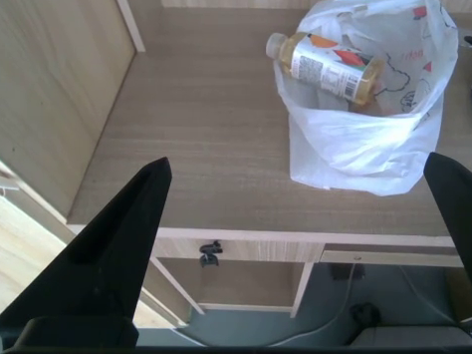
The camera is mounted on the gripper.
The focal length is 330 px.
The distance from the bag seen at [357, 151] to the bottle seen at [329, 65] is one hundred eighty millimetres.
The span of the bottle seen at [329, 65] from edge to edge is sixty-five millimetres.
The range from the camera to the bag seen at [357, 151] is three hundred twenty-eight millimetres.
